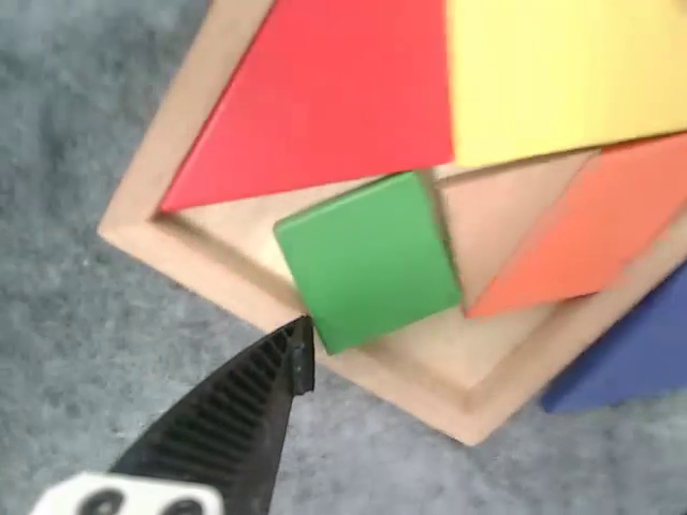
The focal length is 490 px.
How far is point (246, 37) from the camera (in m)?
0.103
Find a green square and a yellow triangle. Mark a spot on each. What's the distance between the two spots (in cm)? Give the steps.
Green square: at (369, 264), depth ~ 12.3 cm
Yellow triangle: at (547, 75), depth ~ 10.7 cm
Gap in the image plane ~ 5.6 cm
Depth gap = 12.3 - 10.7 = 1.6 cm
Total distance = sqrt(gap in the image plane**2 + depth gap**2) = sqrt(5.6**2 + 1.6**2) = 5.8 cm
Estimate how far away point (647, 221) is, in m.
0.118
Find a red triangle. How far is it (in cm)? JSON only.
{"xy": [321, 97], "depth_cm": 10.6}
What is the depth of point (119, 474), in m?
0.077
